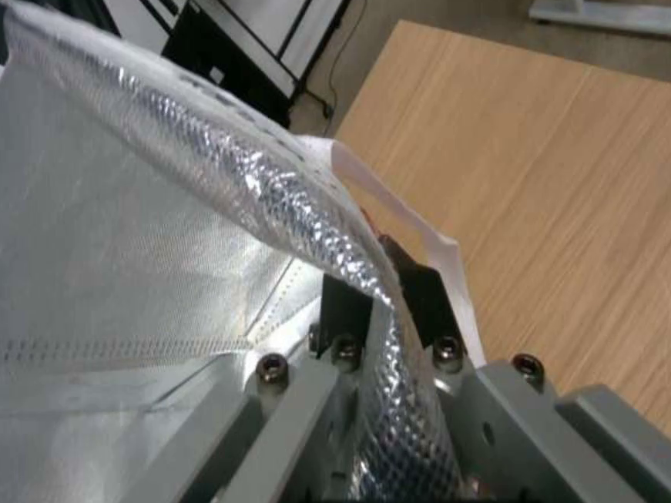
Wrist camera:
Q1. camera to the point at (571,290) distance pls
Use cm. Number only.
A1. 29.1

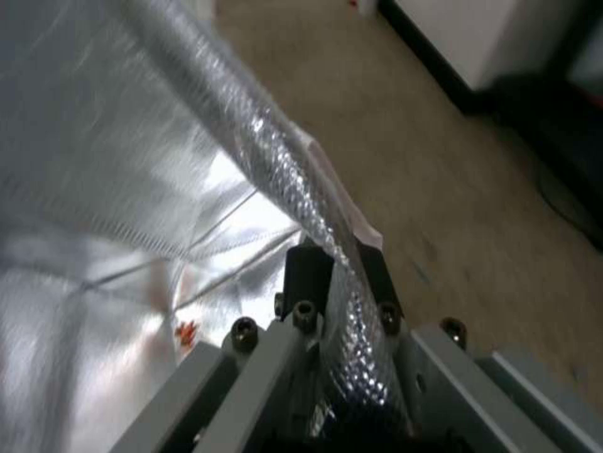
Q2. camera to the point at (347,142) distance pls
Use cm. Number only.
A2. 67.6

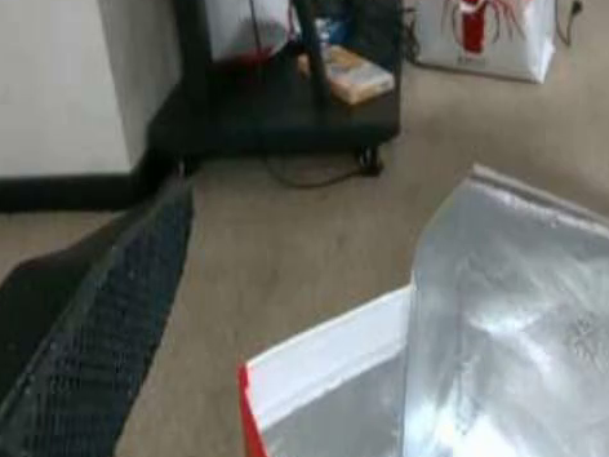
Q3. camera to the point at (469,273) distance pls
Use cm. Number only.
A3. 36.9

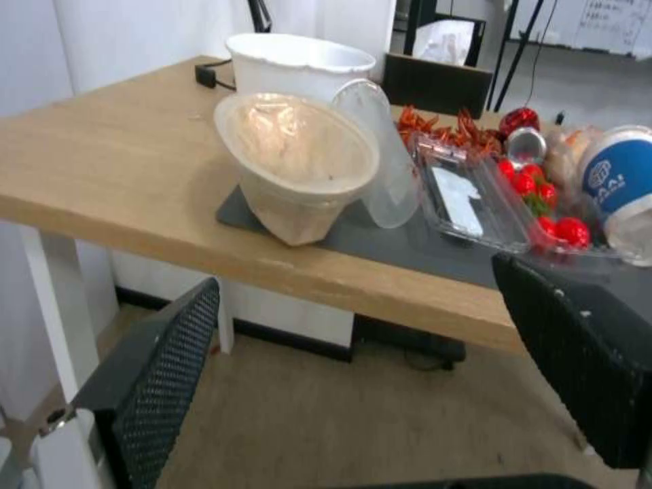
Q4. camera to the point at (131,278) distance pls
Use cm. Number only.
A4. 121.1

